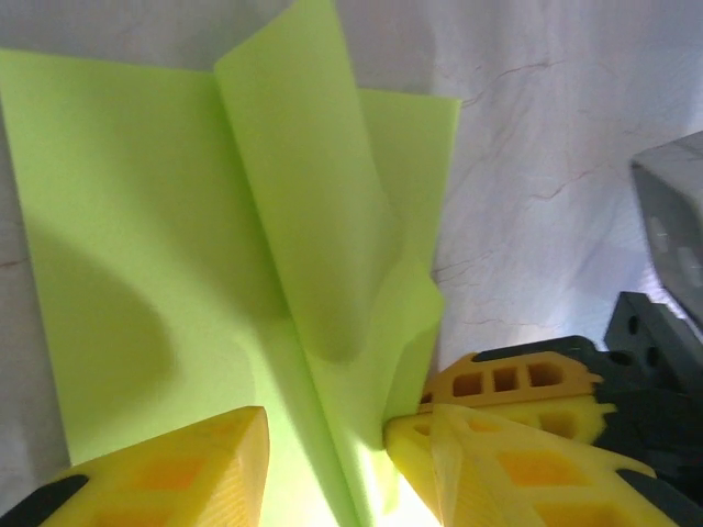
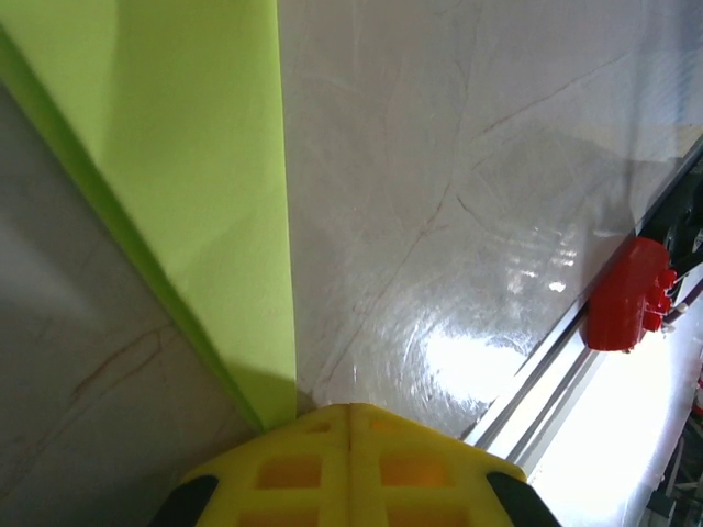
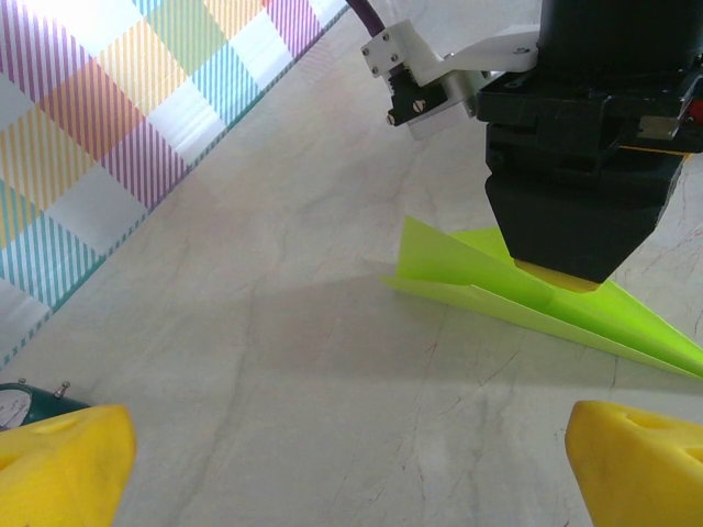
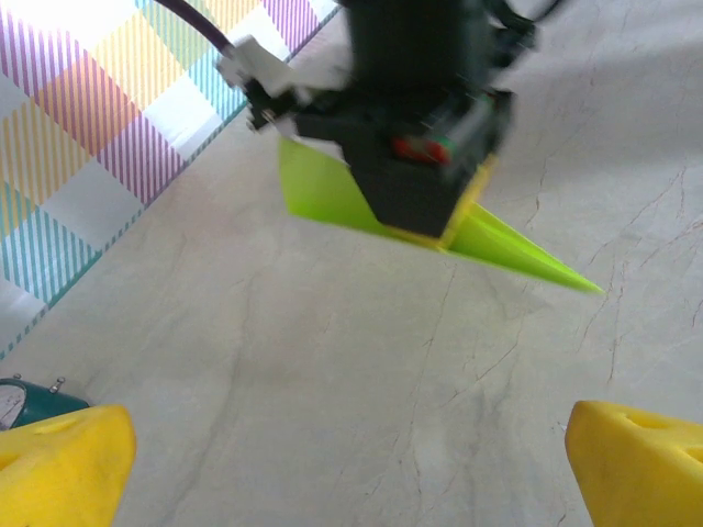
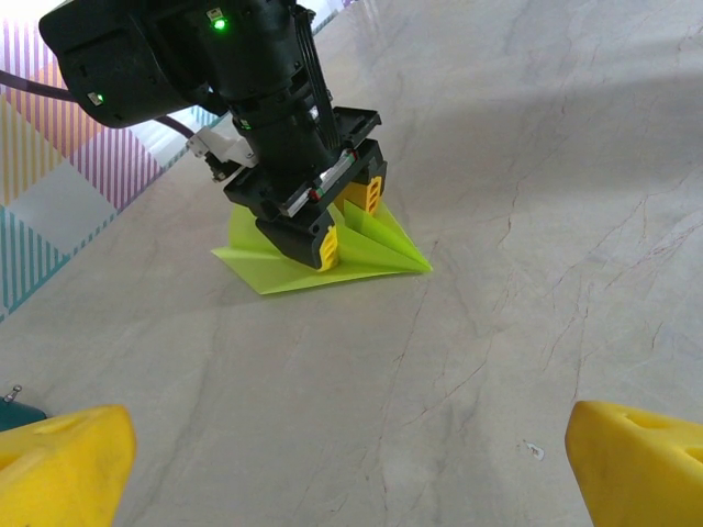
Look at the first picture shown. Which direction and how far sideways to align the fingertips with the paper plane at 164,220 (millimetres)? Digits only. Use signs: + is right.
-32

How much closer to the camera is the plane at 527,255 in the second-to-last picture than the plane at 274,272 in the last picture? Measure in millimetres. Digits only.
159

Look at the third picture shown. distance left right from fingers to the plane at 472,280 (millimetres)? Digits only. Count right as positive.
83

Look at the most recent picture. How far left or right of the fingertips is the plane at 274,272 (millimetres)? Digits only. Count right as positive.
-59

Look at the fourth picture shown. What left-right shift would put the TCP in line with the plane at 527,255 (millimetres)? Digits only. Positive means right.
86

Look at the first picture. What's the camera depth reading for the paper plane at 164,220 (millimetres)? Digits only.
74

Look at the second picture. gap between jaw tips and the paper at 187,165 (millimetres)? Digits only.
64

